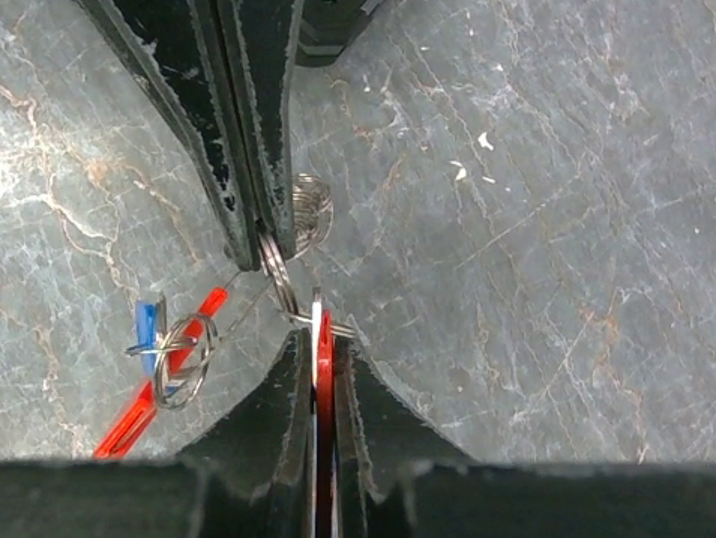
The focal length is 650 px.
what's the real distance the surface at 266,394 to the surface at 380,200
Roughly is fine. ~268 mm
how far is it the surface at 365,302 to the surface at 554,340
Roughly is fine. ~118 mm
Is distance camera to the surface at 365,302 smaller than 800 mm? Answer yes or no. yes
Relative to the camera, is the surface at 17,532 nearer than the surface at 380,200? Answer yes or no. yes
